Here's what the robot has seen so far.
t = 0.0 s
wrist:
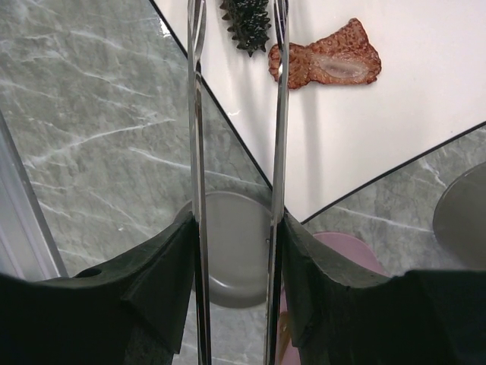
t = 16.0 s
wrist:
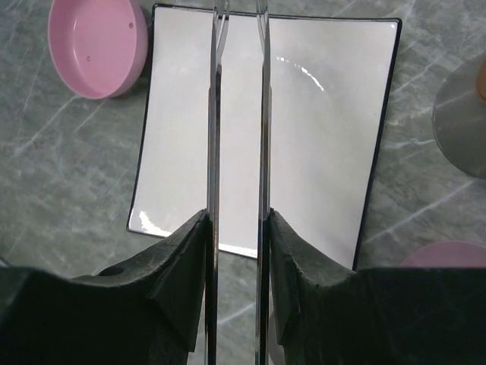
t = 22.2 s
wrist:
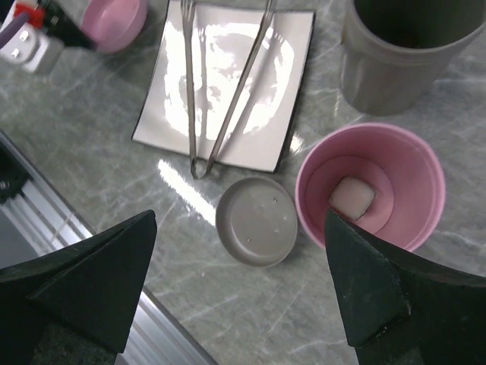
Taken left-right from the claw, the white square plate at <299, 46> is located 7 cm right.
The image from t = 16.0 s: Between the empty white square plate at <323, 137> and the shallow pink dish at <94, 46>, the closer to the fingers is the empty white square plate.
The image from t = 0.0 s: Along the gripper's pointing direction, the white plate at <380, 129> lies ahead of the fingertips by 10 cm.
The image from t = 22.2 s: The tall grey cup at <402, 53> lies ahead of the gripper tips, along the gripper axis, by 14 cm.
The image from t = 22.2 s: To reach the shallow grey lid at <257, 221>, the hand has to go right.
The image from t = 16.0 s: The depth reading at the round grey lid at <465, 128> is 20 cm.
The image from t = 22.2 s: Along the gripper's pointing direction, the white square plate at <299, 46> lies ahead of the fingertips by 30 cm.
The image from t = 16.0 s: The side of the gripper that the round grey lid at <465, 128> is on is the right.
